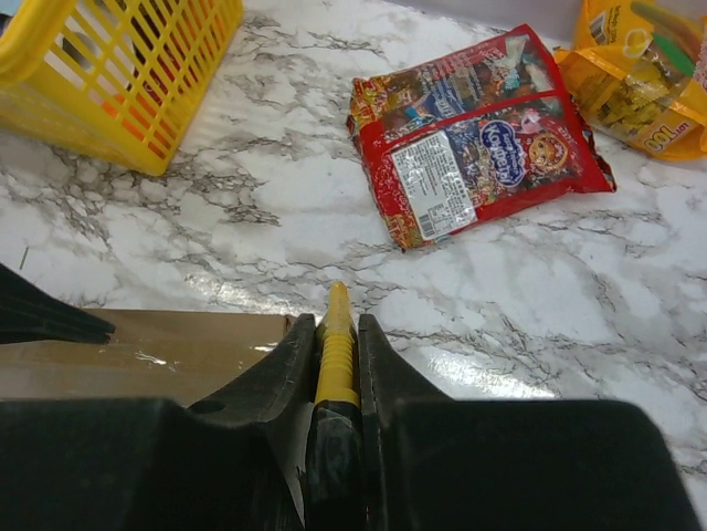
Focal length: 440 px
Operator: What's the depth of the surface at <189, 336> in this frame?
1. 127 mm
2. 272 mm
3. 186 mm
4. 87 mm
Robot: 2
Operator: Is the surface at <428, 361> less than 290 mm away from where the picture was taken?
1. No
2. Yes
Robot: 1
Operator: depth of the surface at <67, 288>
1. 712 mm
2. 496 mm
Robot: 2
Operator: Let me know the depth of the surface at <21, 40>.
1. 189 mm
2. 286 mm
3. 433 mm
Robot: 2
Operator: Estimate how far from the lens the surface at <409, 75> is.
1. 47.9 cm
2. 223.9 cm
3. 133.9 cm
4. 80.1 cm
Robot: 1
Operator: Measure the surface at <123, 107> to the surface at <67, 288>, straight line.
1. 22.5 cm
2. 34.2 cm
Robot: 1
